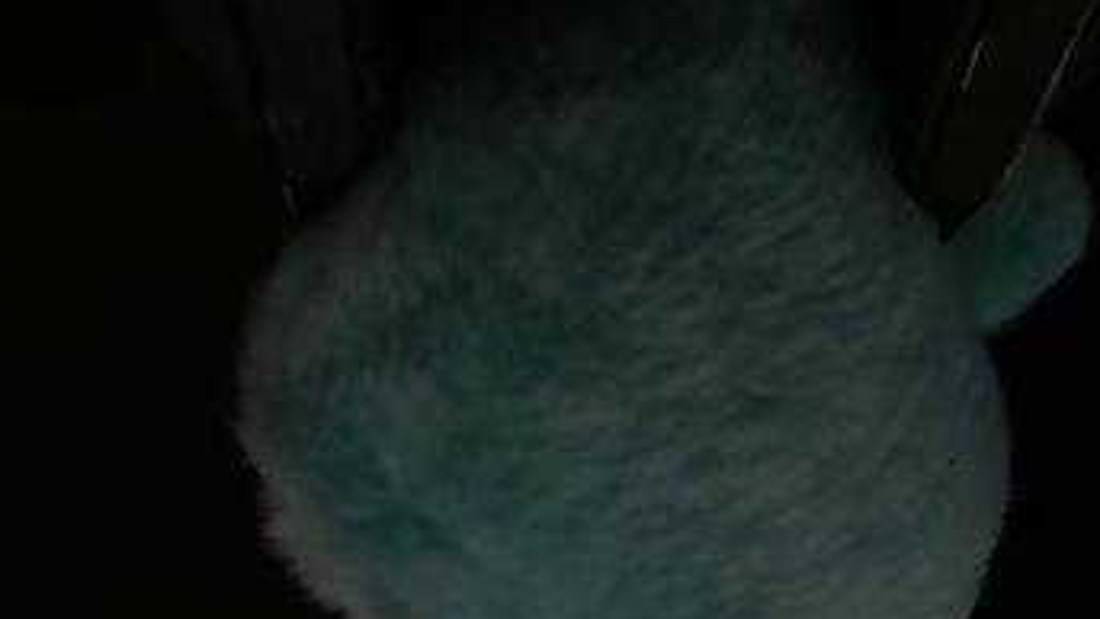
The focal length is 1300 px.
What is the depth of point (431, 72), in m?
0.083
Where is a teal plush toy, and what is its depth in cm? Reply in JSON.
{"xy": [623, 415], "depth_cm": 7.7}
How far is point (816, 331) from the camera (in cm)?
8.0
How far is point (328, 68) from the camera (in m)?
0.075
